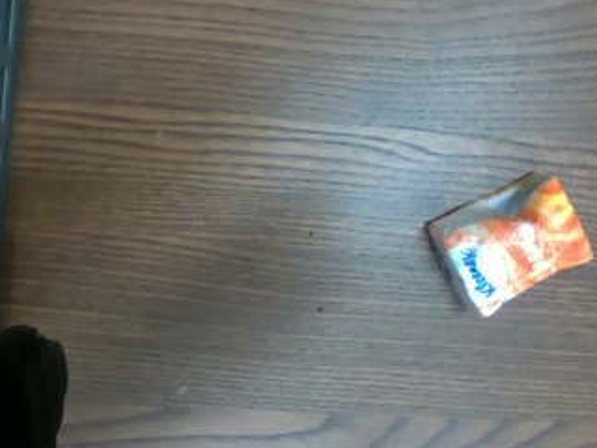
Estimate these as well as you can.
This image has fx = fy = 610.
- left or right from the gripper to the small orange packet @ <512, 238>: Right.
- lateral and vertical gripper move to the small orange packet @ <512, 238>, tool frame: Right 8.9 centimetres, then down 10.9 centimetres.
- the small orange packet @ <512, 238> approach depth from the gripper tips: 19.3 centimetres.
